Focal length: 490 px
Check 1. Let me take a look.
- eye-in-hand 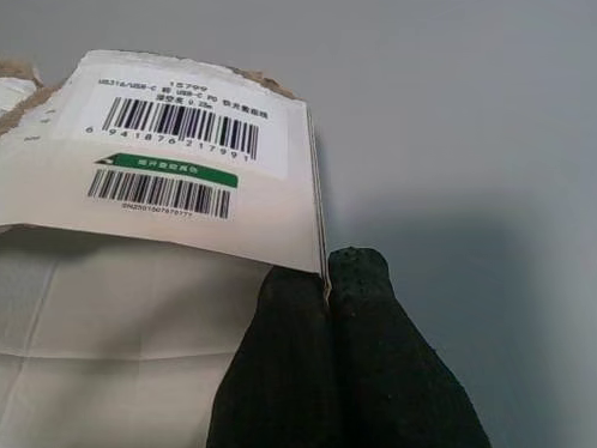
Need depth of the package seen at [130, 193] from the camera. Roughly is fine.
Somewhere near 0.09 metres.
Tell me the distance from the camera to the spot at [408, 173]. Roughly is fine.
That's 0.13 metres.
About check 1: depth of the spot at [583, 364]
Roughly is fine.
0.10 metres from the camera.
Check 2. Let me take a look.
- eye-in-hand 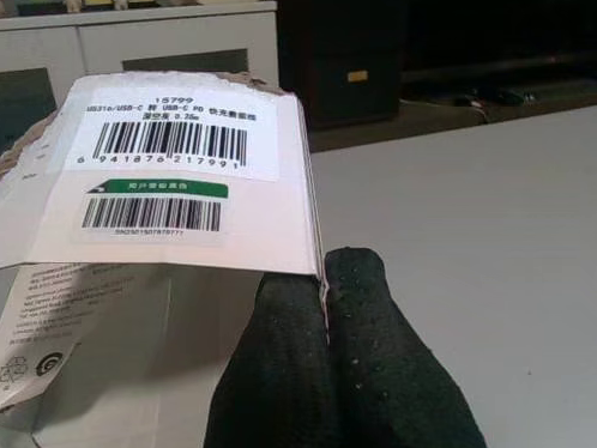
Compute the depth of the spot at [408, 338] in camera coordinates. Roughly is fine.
Looks like 0.07 metres.
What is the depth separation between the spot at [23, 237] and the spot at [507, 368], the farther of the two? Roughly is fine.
Depth difference is 0.18 metres.
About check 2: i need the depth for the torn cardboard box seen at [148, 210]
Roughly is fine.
Depth: 0.09 metres.
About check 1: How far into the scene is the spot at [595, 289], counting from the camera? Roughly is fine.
Close to 0.11 metres.
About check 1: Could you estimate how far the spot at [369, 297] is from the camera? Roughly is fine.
The spot at [369, 297] sits about 0.07 metres away.
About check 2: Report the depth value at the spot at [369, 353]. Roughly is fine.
Looks like 0.07 metres.
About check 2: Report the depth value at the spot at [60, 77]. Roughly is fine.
Estimated at 0.85 metres.
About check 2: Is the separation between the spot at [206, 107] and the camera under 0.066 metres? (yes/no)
No.
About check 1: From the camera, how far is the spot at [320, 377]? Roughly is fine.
The camera is 0.06 metres from the spot at [320, 377].
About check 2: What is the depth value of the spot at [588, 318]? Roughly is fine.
Depth: 0.31 metres.
